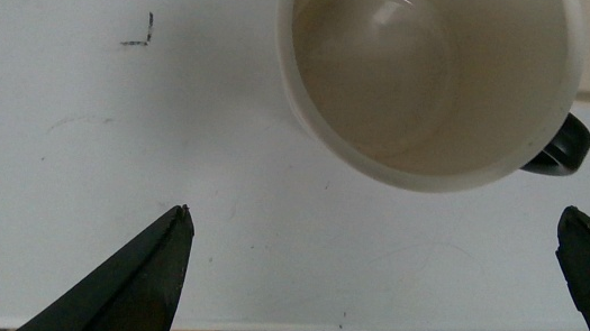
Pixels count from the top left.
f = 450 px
how much distance between gripper fingers and the handle at pixel (562, 156)
(Unit: centimeters) Number only. 9.3
Determine the left-right offset of the mug at pixel (432, 35) from the fingertips. (Unit: centimeters) Number only. Count right as positive. 4.3
